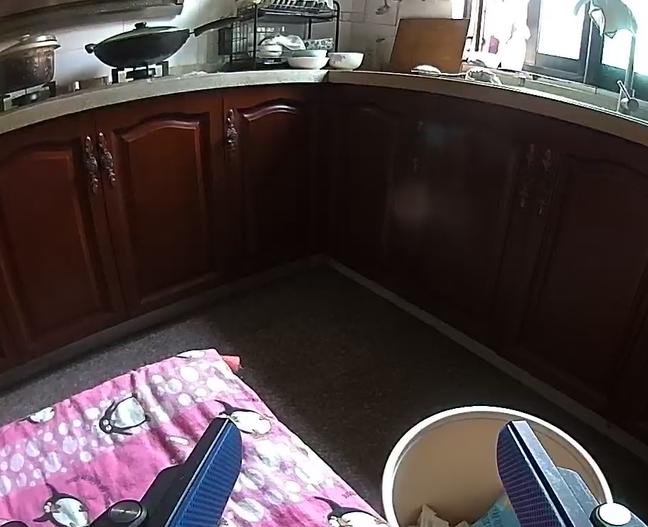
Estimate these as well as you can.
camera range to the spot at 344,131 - 1.46 metres
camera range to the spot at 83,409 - 0.37 metres
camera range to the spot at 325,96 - 1.46 metres
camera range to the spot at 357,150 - 1.43 metres
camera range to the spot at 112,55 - 1.19 metres
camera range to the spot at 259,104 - 1.34 metres
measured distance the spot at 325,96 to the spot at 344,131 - 0.15 metres
